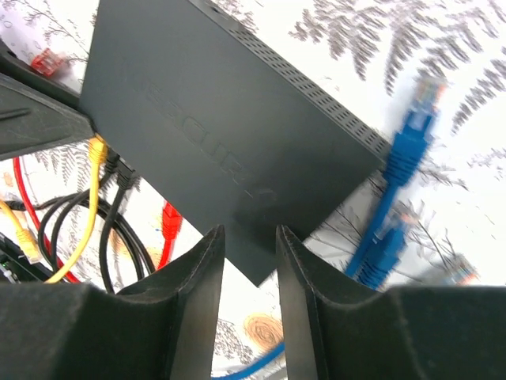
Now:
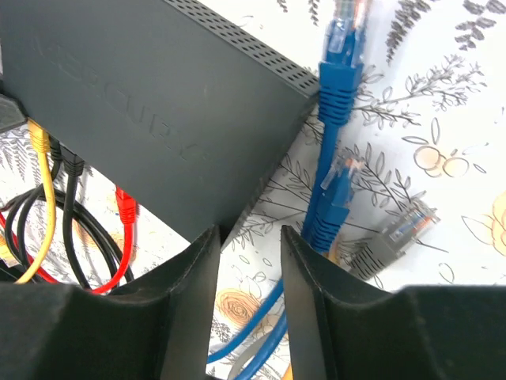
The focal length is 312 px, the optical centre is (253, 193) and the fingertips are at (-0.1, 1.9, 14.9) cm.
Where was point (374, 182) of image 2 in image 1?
[423, 236]
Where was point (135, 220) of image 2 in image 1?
[175, 237]
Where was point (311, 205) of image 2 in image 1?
[360, 249]
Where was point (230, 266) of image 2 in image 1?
[266, 293]
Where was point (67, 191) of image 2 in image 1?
[113, 202]
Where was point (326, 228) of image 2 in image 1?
[375, 273]
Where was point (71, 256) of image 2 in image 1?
[103, 265]
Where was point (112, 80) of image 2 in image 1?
[192, 114]
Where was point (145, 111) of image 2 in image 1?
[219, 147]
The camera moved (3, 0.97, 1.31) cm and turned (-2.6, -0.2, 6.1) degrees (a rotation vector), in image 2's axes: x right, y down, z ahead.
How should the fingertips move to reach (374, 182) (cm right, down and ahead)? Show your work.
Same point in image 1: (423, 236)
Lens distortion: small
Without the rotation = (423, 236) rotated by (2.6, 0.2, -6.1) degrees = (427, 203)
Shift in x = 427 − 374 = 53 px
Pixels from centre = 427 − 253 = 174 px
Depth = (focal length × move right − pixels from centre × move ahead) ÷ shift = (312 × 3 − 174 × 1.31) ÷ 53 = (936 − 227.94) ÷ 53 = 708.06 ÷ 53 = 13.4 cm
Right of the camera = (x − centre x) × depth ÷ focal length = (374 − 253) × 13.4 ÷ 312 = 5.2 cm
Down from the camera = (y − centre y) × depth ÷ focal length = (182 − 193) × 13.4 ÷ 312 = -0.5 cm
Offset = (right, down, depth) − fingertips = (5.2, -0.5, 13.4) − (-0.1, 1.9, 14.9) = (5.3, -2.4, -1.5) cm
Would closing now pinch that exact spot? no
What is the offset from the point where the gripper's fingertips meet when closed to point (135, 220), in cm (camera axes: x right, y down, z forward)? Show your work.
Same point in image 1: (175, 237)
Lens distortion: small
Without the rotation = (175, 237) rotated by (2.6, 0.2, -6.1) degrees = (181, 231)
Shift in x = 181 − 135 = 46 px
Pixels from centre = 181 − 253 = -72 px
Depth = (focal length × move right − pixels from centre × move ahead) ÷ shift = (312 × 3 − (-72) × 1.31) ÷ 46 = (936 − (-94.32)) ÷ 46 = 1030.32 ÷ 46 = 22.4 cm
Right of the camera = (x − centre x) × depth ÷ focal length = (135 − 253) × 22.4 ÷ 312 = -8.5 cm
Down from the camera = (y − centre y) × depth ÷ focal length = (220 − 193) × 22.4 ÷ 312 = 1.9 cm
Offset = (right, down, depth) − fingertips = (-8.5, 1.9, 22.4) − (-0.1, 1.9, 14.9) = (-8.4, 0.0, 7.5) cm
Would closing now pinch that exact spot? no
